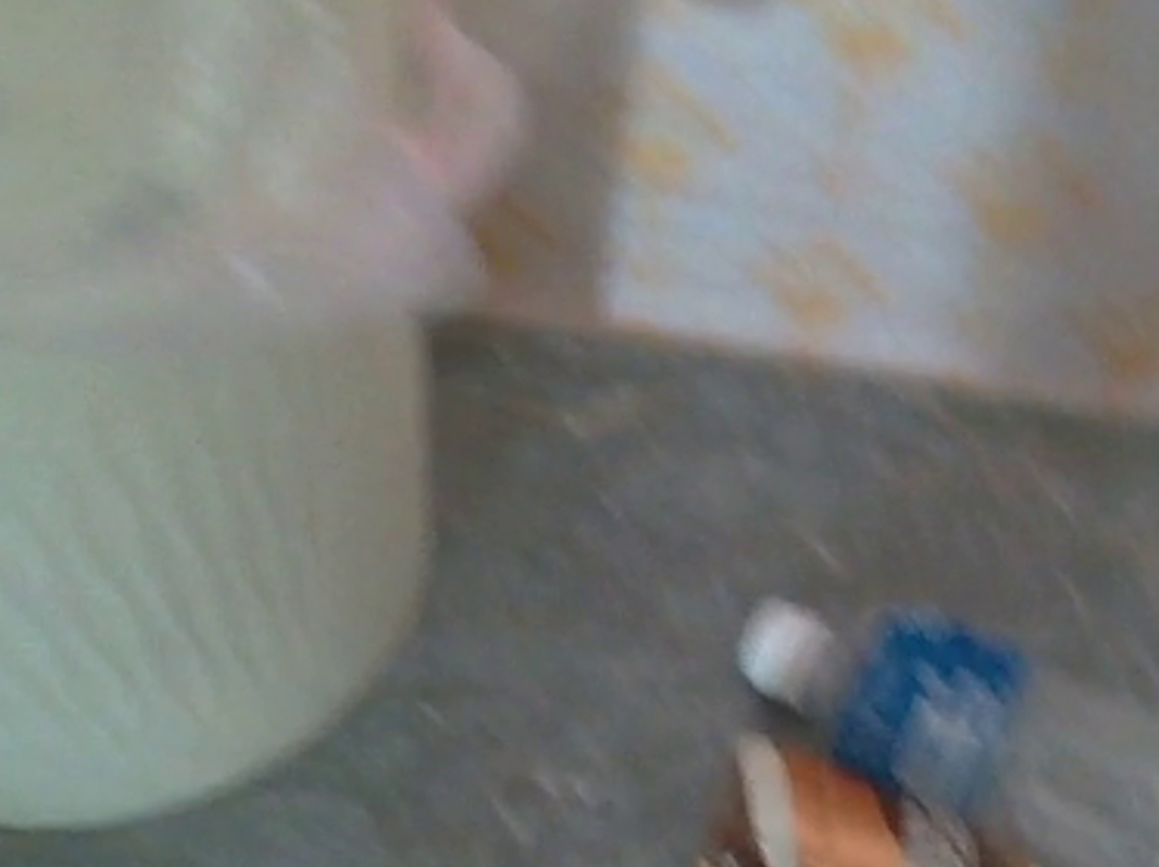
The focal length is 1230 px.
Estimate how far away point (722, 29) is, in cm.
43.4
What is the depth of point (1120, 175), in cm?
46.3
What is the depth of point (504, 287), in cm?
53.7
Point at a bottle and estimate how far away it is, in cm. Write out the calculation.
Location: (1117, 797)
Opposite edges: (949, 809), (1021, 654)
Apparent span = √((1021 - 949)² + (809 - 654)²) = 171 px
Actual span ≈ 5.6 cm
Distance = focal length · actual span / apparent span = 1230 · 5.6 / 171 = 40.3 cm
